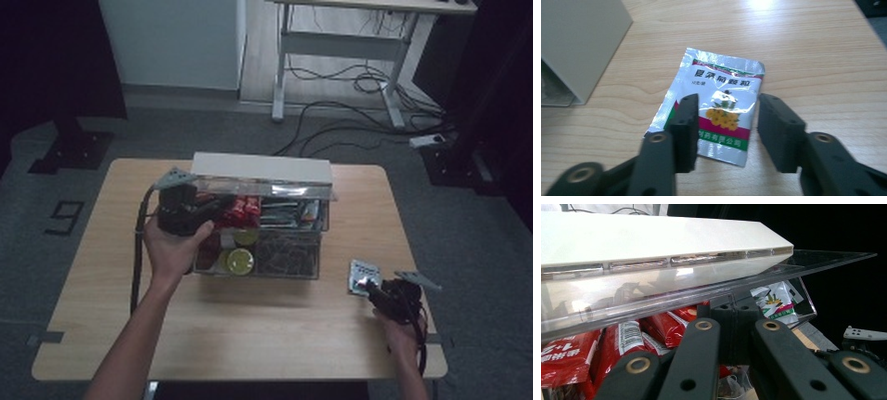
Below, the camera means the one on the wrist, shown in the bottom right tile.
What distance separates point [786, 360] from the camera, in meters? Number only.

0.060

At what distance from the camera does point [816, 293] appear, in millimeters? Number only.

1268

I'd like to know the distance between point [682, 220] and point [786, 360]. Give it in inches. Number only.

7.3

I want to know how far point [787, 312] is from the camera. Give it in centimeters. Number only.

24.2

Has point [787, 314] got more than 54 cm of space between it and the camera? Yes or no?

no

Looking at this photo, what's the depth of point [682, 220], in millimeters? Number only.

205

